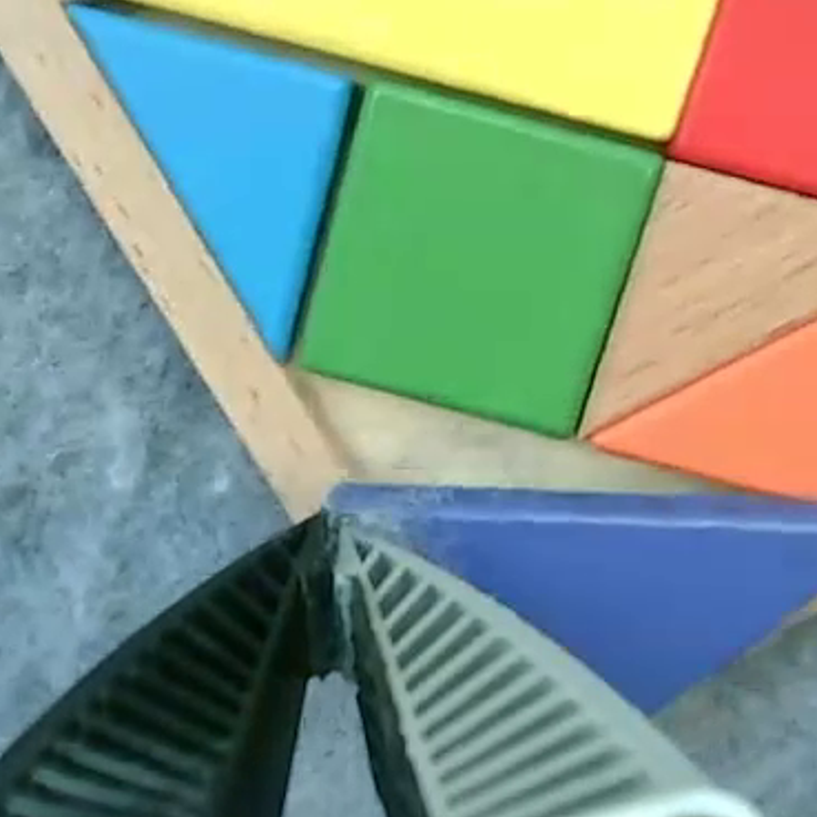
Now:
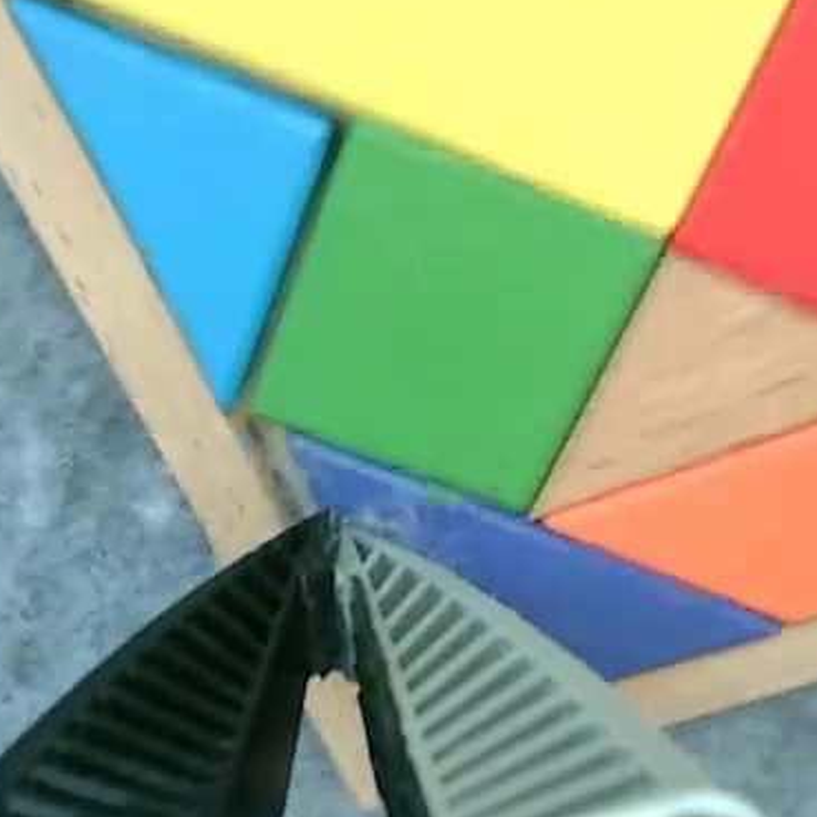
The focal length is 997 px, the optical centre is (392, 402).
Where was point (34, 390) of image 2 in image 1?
[115, 359]
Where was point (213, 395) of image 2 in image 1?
[268, 349]
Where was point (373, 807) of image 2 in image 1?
hidden
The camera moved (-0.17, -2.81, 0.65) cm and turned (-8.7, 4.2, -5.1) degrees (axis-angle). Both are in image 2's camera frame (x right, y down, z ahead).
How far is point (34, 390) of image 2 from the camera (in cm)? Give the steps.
In image 1: (115, 359)
Lens distortion: small
Corrected for the turn = (115, 359) rotated by (8.7, -4.2, 5.1) degrees = (40, 173)
Disparity in y = 173 - 390 = -217 px
Pixels from centre = 173 - 402 = -229 px
Depth = (focal length · move down - pixels from centre · move ahead) / disparity = (997 · (-2.81) - (-229) · 0.65) / (-217) = (-2801.57 - (-148.85)) / (-217) = -2652.72 / (-217) = 12.2 cm
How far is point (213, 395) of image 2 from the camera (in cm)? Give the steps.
In image 1: (268, 349)
Lens distortion: small
Corrected for the turn = (268, 349) rotated by (8.7, -4.2, 5.1) degrees = (202, 179)
Disparity in y = 179 - 395 = -216 px
Pixels from centre = 179 - 402 = -223 px
Depth = (focal length · move down - pixels from centre · move ahead) / disparity = (997 · (-2.81) - (-223) · 0.65) / (-216) = (-2801.57 - (-144.95)) / (-216) = -2656.62 / (-216) = 12.3 cm
